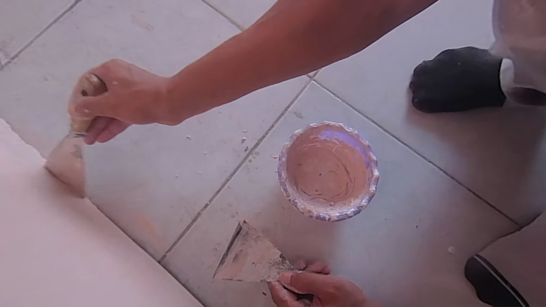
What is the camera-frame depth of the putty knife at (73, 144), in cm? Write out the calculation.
Edge pixels: (87, 73), (65, 183)
Actual size across the view ≈ 14.4 cm
Size in pixels = sqrt((87 - 65)^2 + (183 - 73)^2) = 112 px
Focal length ≈ 260 px
Distance from the camera = focal length * actual size / size in pixels = 260 * 14.4 / 112 = 33.4 cm
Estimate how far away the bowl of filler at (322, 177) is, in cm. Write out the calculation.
Edge pixels: (277, 172), (378, 172)
Actual size across the view ≈ 14.3 cm
Size in pixels = 378 - 277 = 101 px
Distance from the camera = focal length * actual size / size in pixels = 260 * 14.3 / 101 = 36.8 cm
